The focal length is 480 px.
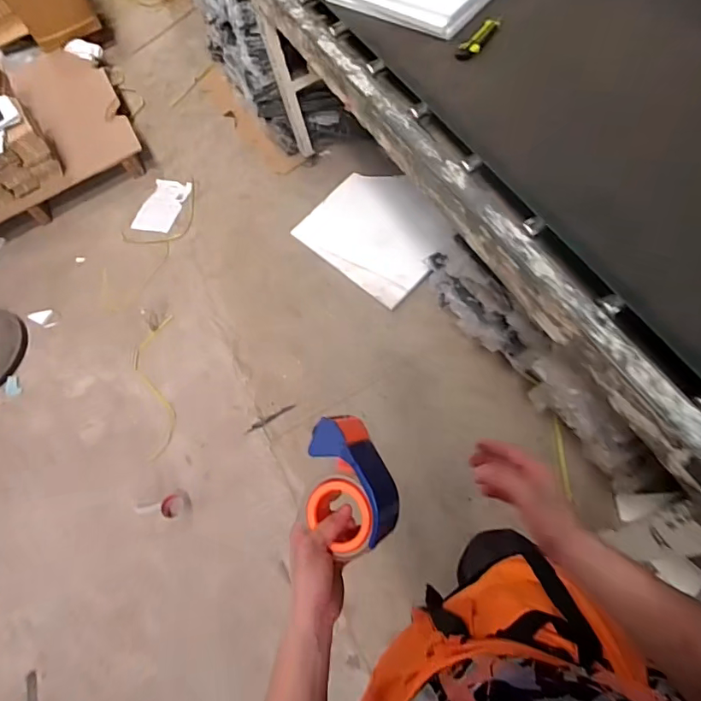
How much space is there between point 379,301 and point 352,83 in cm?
76.8

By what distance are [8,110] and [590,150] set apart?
2314mm

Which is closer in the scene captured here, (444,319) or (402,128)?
(402,128)

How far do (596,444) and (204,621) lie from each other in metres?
1.205

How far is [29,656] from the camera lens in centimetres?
142.5

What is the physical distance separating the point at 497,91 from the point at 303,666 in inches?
42.34

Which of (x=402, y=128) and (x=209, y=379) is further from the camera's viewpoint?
(x=209, y=379)

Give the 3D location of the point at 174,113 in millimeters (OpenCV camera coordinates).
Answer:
(-910, -1229, 2483)

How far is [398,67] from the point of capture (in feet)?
3.828

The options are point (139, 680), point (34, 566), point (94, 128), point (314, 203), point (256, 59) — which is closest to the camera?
point (139, 680)

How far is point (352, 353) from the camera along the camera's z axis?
176.3cm

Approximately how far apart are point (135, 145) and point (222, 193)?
528 mm

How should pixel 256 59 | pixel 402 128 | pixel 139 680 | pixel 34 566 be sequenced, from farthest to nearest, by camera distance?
pixel 256 59, pixel 34 566, pixel 139 680, pixel 402 128

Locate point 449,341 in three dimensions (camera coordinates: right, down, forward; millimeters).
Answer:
(343, -31, 1667)

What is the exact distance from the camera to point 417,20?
1138 millimetres

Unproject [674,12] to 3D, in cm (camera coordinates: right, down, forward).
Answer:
(87.3, -91.0, 129.0)

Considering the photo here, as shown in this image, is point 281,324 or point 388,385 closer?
point 388,385

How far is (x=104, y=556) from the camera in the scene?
1534 mm

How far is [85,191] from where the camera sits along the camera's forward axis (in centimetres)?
226.0

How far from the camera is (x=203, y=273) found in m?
2.022

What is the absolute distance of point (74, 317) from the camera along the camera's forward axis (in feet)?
6.484

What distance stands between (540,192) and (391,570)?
1042mm

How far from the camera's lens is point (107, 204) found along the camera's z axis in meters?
2.229
